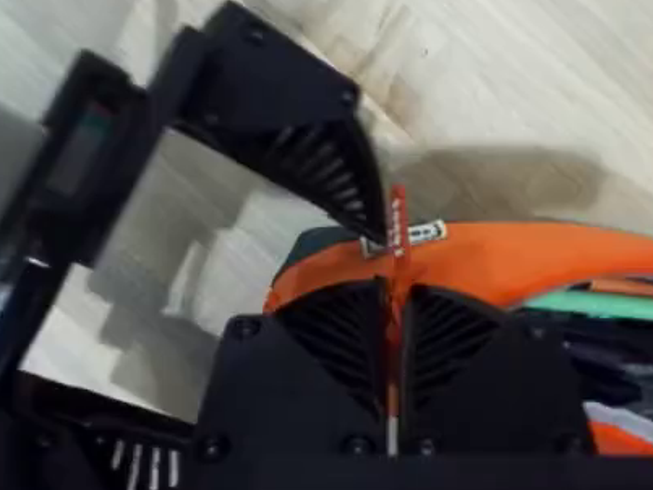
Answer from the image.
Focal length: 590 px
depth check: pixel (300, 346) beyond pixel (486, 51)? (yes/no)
no
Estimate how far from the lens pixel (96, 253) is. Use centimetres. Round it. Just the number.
17
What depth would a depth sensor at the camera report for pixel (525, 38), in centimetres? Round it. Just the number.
29
